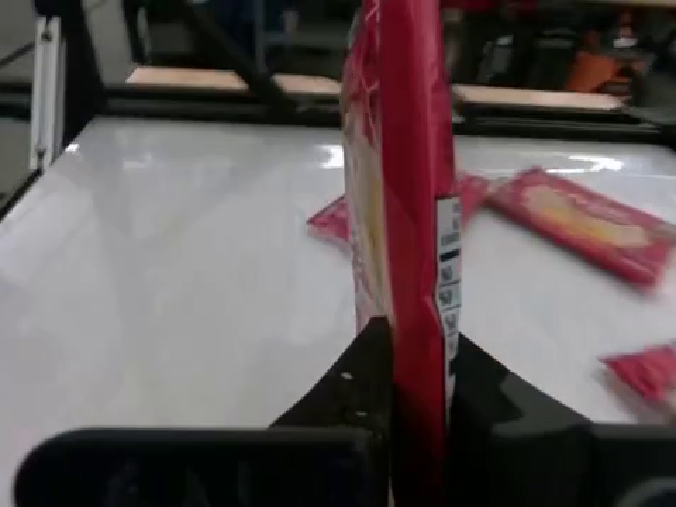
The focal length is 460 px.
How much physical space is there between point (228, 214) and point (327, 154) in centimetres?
14.9

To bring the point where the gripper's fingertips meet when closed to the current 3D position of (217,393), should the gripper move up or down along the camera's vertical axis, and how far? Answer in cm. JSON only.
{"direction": "down", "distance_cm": 6.1}

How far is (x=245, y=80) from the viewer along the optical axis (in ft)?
1.64

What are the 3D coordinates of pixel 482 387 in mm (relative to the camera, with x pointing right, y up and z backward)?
(22, -20, -68)

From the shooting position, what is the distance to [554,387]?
0.28 meters

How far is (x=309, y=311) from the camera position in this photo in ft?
1.03

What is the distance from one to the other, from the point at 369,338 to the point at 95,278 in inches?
11.66

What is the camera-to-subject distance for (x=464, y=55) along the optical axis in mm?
2589

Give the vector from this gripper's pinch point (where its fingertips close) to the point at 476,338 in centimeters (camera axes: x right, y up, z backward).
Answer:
(8.0, -3.8, -19.7)

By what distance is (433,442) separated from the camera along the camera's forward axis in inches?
2.81

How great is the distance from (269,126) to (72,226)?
0.25 m

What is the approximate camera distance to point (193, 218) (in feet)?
1.27

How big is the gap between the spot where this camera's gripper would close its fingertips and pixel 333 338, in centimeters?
19.3

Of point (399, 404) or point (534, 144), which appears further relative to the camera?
point (534, 144)

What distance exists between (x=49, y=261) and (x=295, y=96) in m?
0.32

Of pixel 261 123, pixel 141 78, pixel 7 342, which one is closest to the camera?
pixel 7 342

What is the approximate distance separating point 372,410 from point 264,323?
25.0 cm

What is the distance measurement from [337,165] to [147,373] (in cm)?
28.7

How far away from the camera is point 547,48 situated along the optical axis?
2.43m

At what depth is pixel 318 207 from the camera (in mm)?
414

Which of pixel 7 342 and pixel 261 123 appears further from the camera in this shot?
pixel 261 123

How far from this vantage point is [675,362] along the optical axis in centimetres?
28.0

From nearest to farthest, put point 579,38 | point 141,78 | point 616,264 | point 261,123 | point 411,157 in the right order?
point 411,157
point 616,264
point 261,123
point 141,78
point 579,38

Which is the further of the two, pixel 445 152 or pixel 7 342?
pixel 7 342

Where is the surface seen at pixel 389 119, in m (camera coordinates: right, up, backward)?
(0.008, 0.021, -0.071)

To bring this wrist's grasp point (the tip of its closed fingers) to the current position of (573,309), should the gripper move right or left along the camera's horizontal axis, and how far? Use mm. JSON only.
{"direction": "right", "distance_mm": 161}

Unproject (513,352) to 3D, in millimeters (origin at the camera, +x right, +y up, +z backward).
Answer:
(116, -66, -297)
